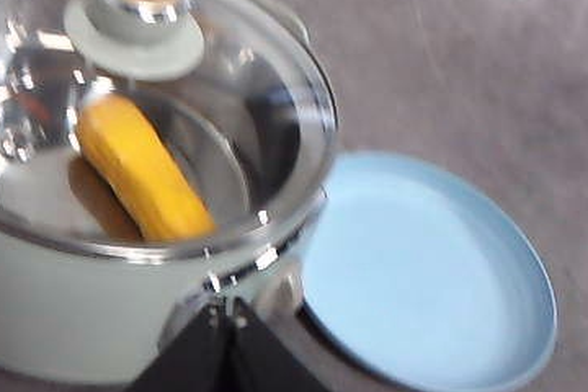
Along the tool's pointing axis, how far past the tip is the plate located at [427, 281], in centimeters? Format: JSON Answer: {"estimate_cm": 34.8}
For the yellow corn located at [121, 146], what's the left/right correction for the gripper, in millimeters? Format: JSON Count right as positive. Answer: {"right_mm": -61}
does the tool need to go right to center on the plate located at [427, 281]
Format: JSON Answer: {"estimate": true}
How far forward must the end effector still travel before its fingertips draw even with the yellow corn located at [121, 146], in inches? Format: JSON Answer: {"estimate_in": 11.7}
